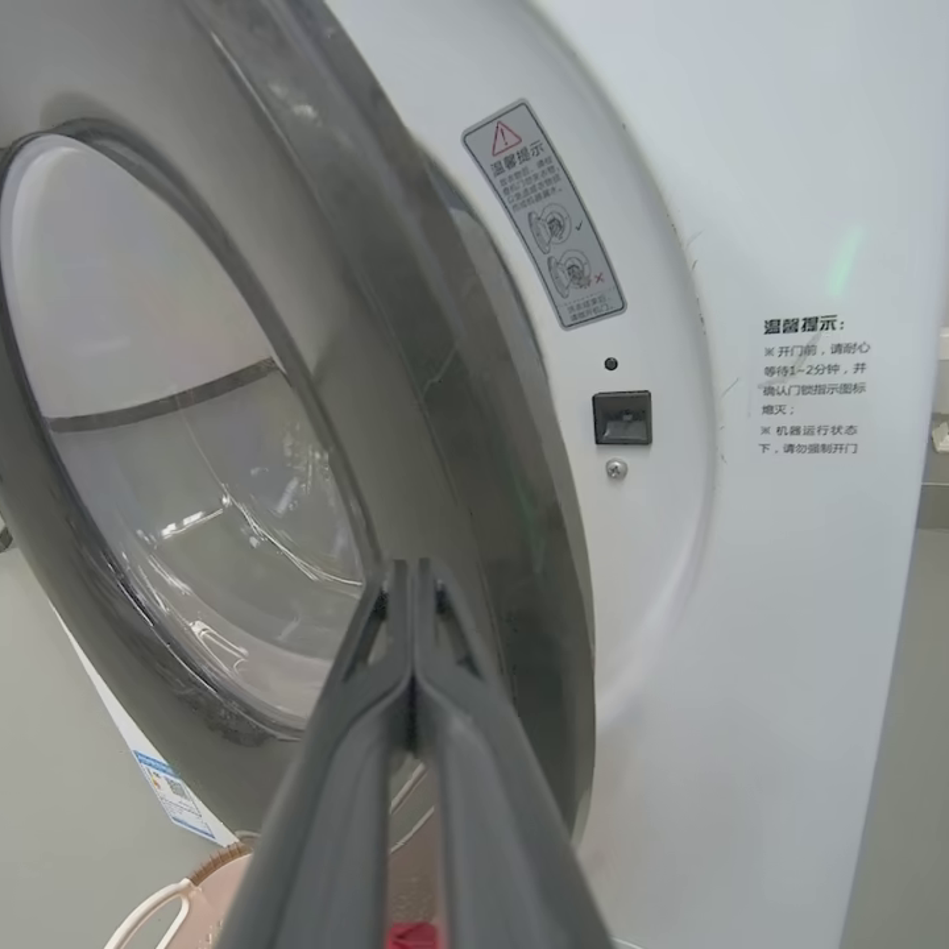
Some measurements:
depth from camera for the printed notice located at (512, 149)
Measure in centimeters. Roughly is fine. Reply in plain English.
The printed notice located at (512, 149) sits 23 cm from the camera.

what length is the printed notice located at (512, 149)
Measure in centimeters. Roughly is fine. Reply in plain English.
Along its longest axis, the printed notice located at (512, 149) measures 8 cm.

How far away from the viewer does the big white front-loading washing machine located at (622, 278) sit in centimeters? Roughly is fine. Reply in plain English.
The estimated depth of the big white front-loading washing machine located at (622, 278) from the camera is 23 cm.

